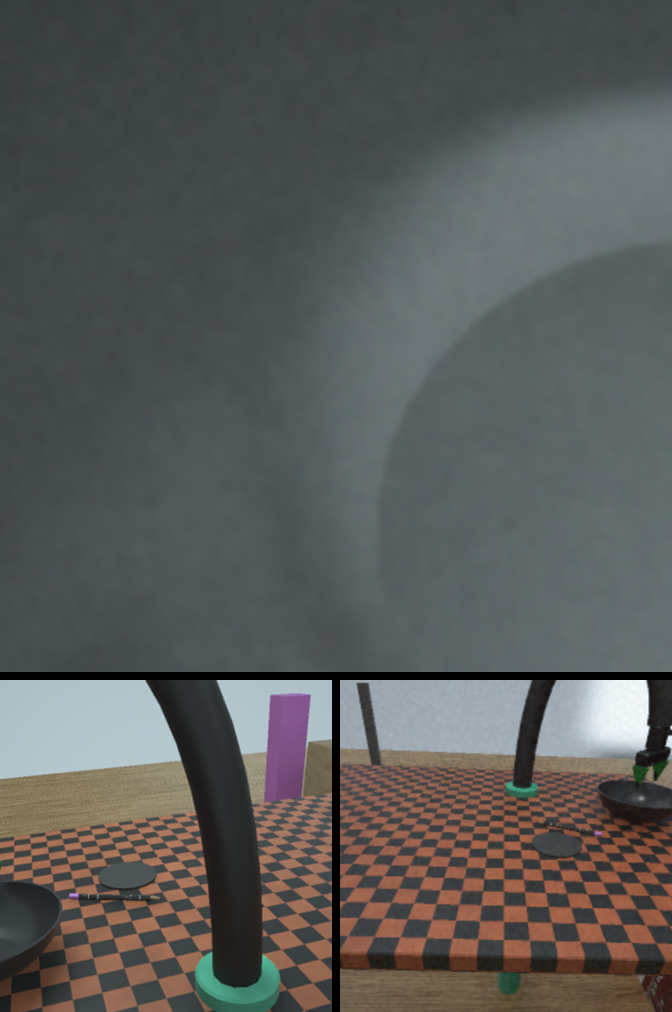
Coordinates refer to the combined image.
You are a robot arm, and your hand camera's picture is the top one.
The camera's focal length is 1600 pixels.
From the camera, how far is the spot at [63, 560] in millimetres? 186 mm
Work out which of the spot at [238, 538] and the spot at [85, 106] is closer to the camera. the spot at [85, 106]
Say whether the spot at [320, 526] is located less than 80 mm from the camera that shot this. (yes/no) no
Depth estimate for the spot at [334, 460], please. Measure in millimetres. 194 mm
Distance between the spot at [320, 526] and the spot at [63, 560] please
Measure in millimetres. 31 mm
